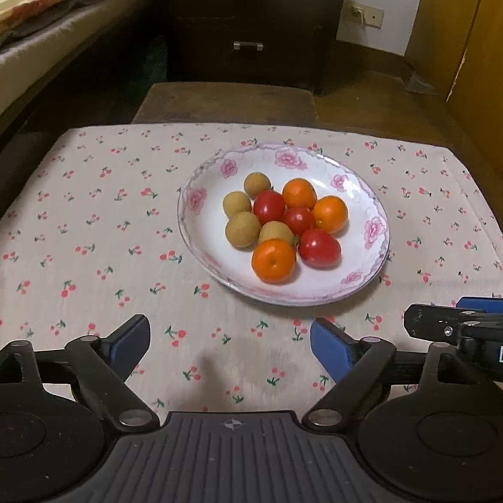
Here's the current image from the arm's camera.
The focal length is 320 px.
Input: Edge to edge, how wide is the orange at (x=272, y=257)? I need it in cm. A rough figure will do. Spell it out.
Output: Three centimetres.
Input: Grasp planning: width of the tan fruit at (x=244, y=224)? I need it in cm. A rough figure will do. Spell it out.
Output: Three centimetres.
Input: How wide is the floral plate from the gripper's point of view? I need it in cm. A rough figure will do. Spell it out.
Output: Nineteen centimetres.
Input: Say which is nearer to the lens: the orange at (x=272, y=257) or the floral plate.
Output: The orange.
